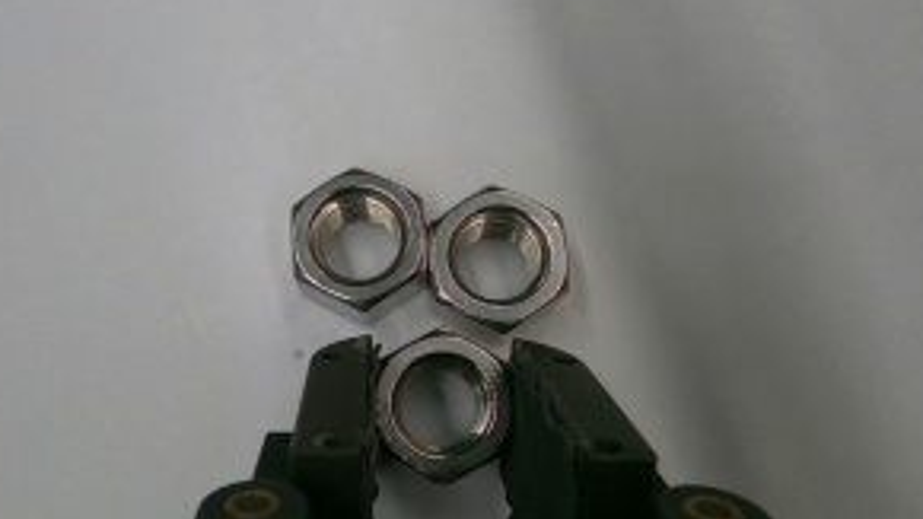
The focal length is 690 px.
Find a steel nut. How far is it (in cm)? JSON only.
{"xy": [443, 351], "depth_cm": 9.0}
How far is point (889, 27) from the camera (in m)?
0.123
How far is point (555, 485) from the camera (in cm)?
7.4
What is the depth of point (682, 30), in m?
0.124
